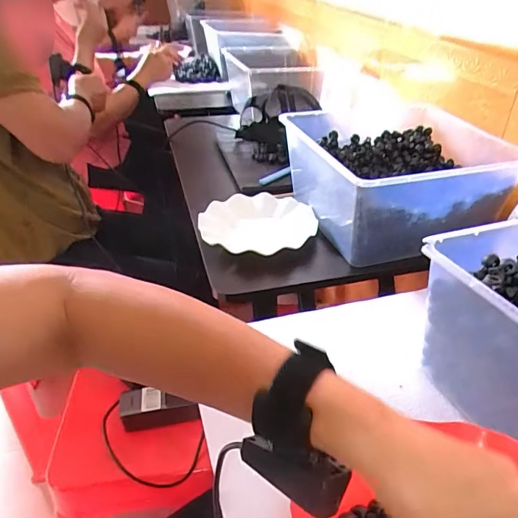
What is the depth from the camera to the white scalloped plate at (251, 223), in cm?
71.6
